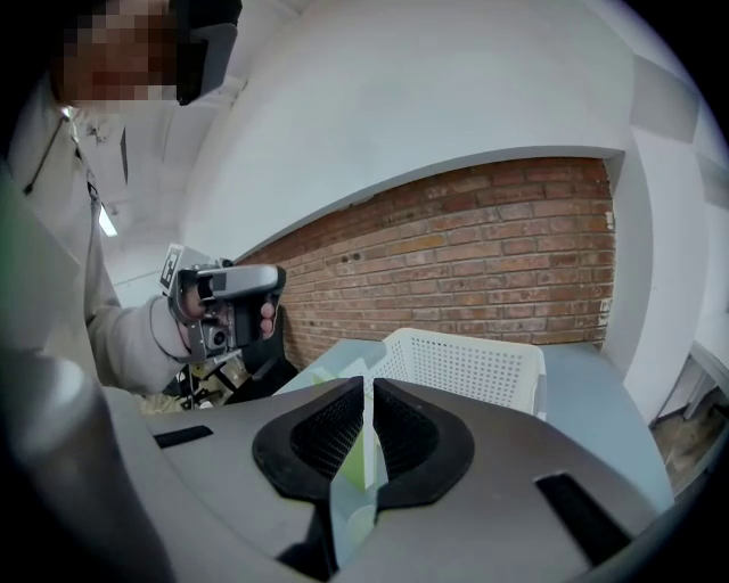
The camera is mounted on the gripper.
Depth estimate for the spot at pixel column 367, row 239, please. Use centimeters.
70.9 centimeters
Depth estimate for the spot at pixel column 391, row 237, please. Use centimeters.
65.9 centimeters
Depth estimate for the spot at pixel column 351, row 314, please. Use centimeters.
89.1 centimeters
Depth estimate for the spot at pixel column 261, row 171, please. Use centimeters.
71.0 centimeters
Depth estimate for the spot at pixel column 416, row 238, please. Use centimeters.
61.8 centimeters
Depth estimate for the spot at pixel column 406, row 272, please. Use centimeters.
67.9 centimeters
